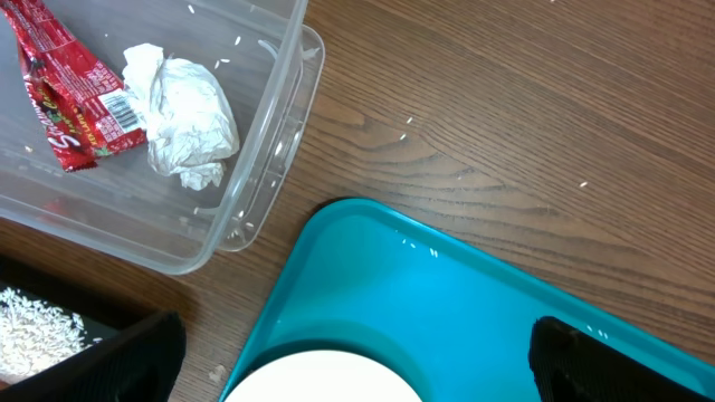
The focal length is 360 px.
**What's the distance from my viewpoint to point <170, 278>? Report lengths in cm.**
30.1

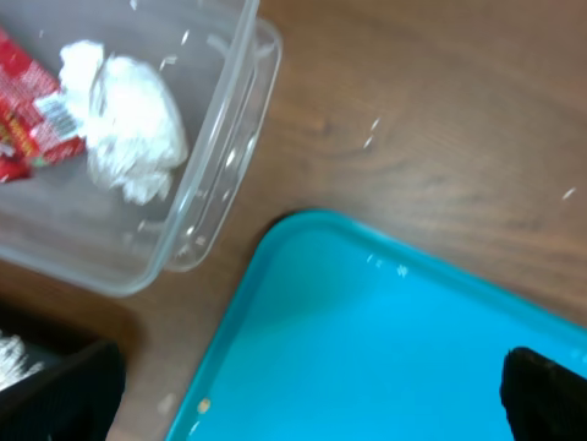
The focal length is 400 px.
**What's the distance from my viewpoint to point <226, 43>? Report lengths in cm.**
28.9

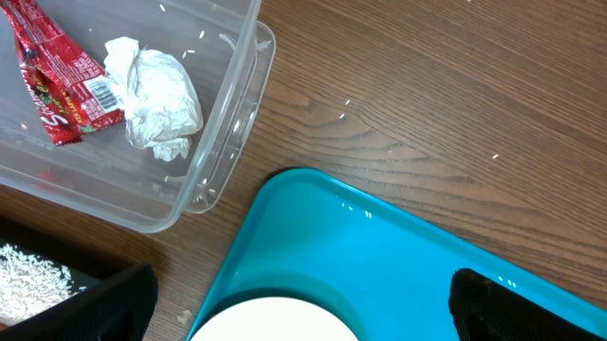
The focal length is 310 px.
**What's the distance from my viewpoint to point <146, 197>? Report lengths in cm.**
29.6

